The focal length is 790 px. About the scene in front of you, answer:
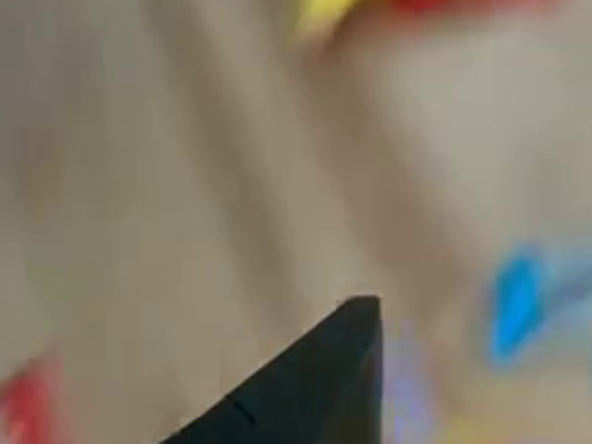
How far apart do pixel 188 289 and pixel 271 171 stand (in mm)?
61

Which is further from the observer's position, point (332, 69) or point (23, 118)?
point (23, 118)

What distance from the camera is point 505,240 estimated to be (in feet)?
0.89

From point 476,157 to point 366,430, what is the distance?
0.21 m

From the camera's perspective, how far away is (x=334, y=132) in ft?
1.06

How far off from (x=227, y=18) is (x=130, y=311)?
0.14 meters

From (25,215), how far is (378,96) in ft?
0.66

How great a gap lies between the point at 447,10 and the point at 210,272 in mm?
145

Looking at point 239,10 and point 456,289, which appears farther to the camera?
point 239,10

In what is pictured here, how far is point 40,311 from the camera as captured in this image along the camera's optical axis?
1.304ft

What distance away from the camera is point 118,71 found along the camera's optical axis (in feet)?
1.33

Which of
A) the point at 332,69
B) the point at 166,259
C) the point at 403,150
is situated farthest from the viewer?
the point at 166,259

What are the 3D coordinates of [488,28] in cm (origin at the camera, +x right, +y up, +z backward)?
(7.4, 7.4, -29.4)

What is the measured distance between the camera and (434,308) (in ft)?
0.93

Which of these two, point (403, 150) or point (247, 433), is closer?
point (247, 433)

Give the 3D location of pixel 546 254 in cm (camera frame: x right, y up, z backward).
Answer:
(8.6, -1.1, -26.0)

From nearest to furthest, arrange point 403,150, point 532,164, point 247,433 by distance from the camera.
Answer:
point 247,433 < point 532,164 < point 403,150

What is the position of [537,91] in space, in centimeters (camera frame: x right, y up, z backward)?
(8.8, 4.7, -27.7)

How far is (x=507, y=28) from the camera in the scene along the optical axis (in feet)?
0.95

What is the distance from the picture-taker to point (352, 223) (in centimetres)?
30.9

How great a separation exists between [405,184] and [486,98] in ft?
0.14

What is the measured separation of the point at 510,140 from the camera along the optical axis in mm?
279

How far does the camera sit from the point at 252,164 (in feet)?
1.13
